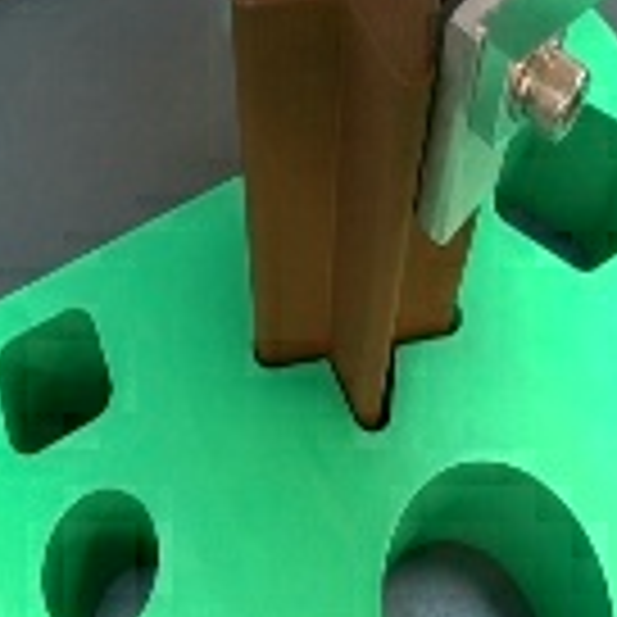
| the board at (238, 478) depth (from camera) (m) | 0.171 |
| depth at the spot at pixel (596, 192) (m) | 0.237 |
| the peg at (351, 179) depth from viewpoint (m) | 0.137 |
| line length the peg at (351, 179) to the board at (238, 478) (m) | 0.065 |
